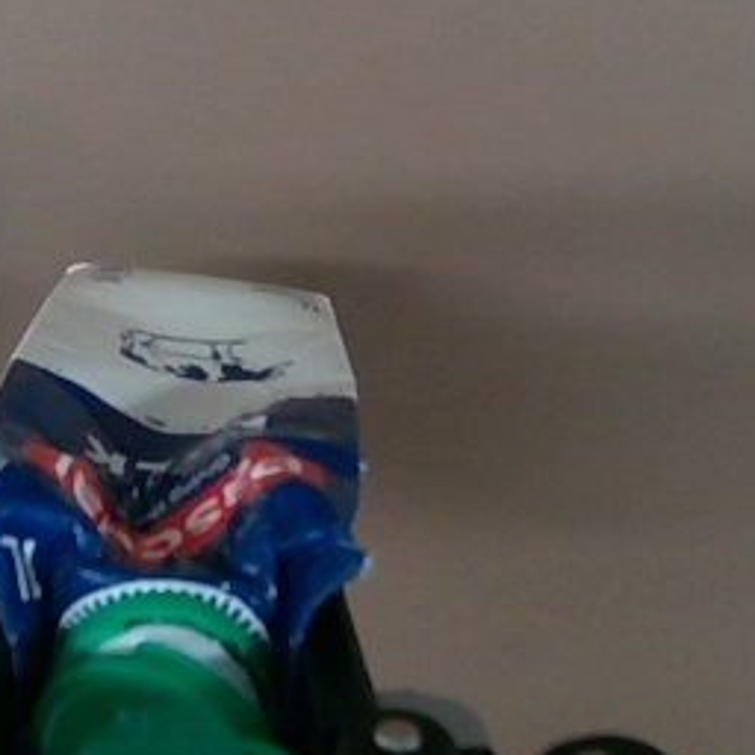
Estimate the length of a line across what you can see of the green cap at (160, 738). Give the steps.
True span ≈ 2.7 cm
Opposite edges: (37, 743), (270, 735)
Span in pixels = √((270 - 37)² + (743 - 735)²) = 233 px
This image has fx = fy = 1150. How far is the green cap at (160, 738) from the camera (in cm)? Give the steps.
Depth = focal length × true span / span in pixels = 1150 × 2.7 / 233 = 13.3 cm
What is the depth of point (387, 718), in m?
0.118
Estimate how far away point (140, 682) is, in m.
0.131
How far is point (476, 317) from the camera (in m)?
0.460
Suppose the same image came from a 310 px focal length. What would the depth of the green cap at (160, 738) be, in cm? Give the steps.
Depth = focal length × true span / span in pixels = 310 × 2.7 / 233 = 3.6 cm
